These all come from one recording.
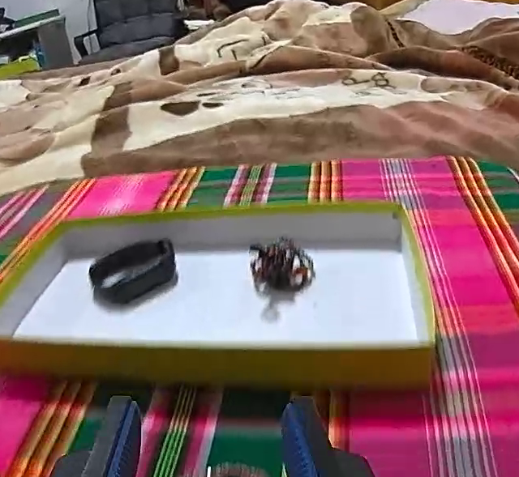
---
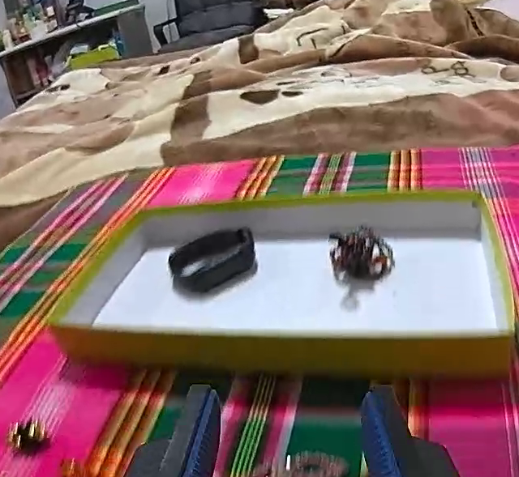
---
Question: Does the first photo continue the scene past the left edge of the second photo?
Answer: no

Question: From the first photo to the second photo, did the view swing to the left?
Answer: yes

